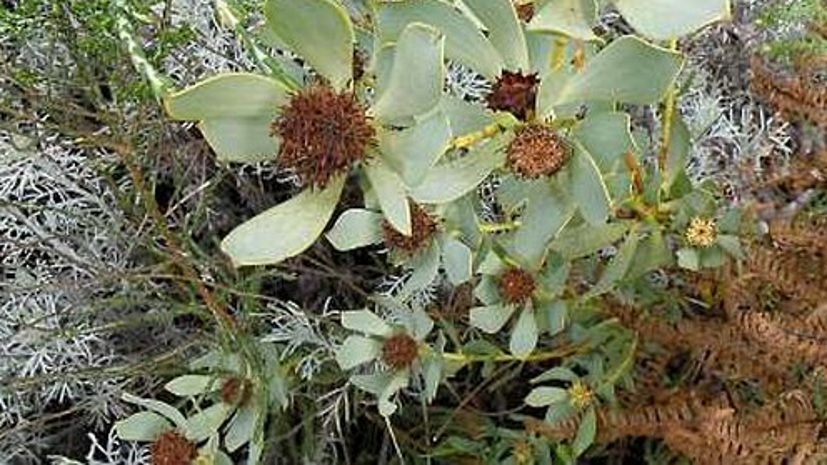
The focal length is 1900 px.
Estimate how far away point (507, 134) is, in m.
0.649
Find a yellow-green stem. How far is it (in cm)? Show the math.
Position in the image: (667, 117)
Opposite edges: (667, 179), (674, 40)
Apparent size = sqrt((674 - 667)^2 + (179 - 40)^2) = 139 px
Physical size ≈ 5.6 cm
Distance from the camera = focal length * physical size / apparent size = 1900 * 5.6 / 139 = 76.5 cm
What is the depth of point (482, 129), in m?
0.649
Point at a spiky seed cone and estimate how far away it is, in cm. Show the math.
Position in the image: (322, 134)
Opposite edges: (277, 160), (364, 107)
Apparent size = sqrt((364 - 277)^2 + (160 - 107)^2) = 102 px
Physical size ≈ 3.2 cm
Distance from the camera = focal length * physical size / apparent size = 1900 * 3.2 / 102 = 59.6 cm
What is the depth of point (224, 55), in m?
0.967
